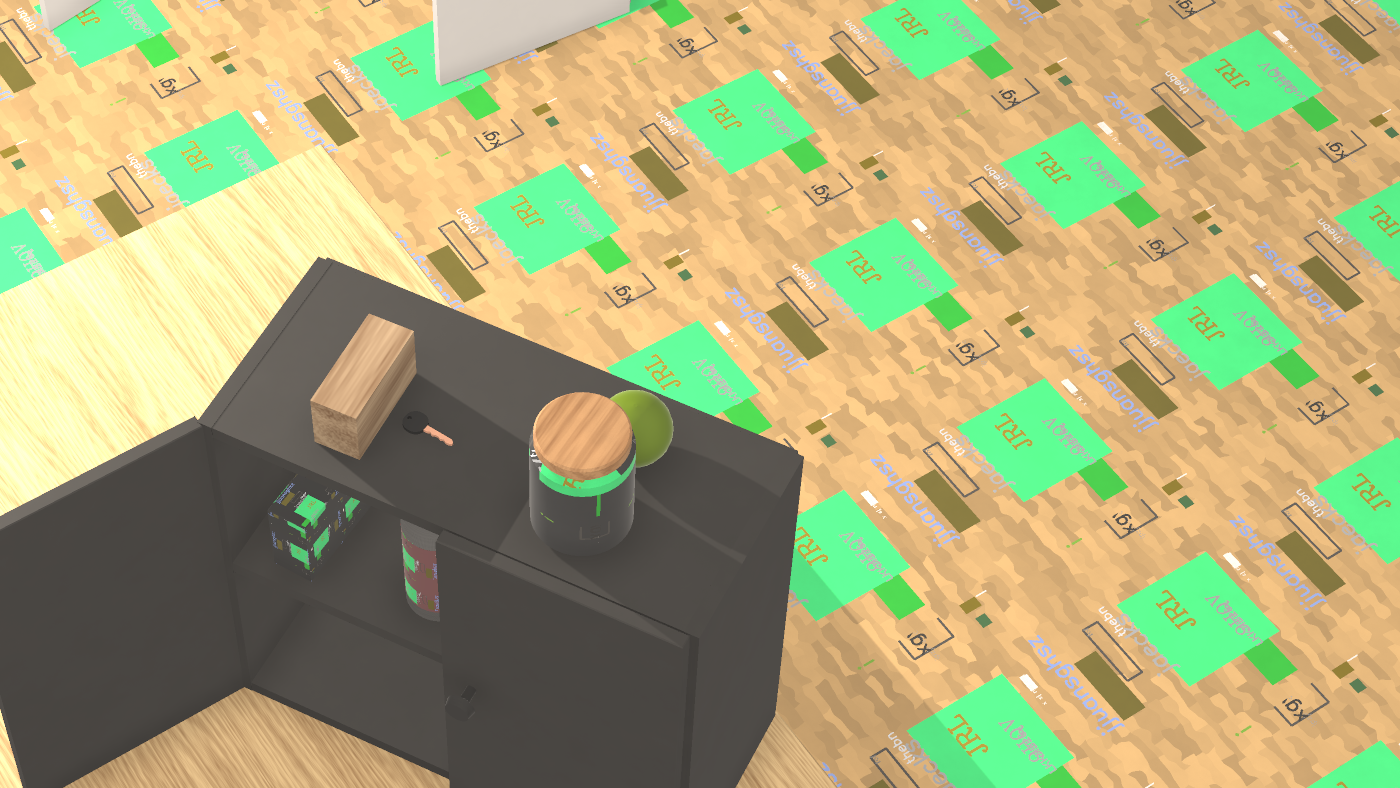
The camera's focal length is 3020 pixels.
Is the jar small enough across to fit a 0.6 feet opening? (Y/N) Y
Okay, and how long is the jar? about 0.5 feet
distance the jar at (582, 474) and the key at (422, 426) about 0.7 feet
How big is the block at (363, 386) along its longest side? about 0.4 feet
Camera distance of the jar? about 8.1 feet
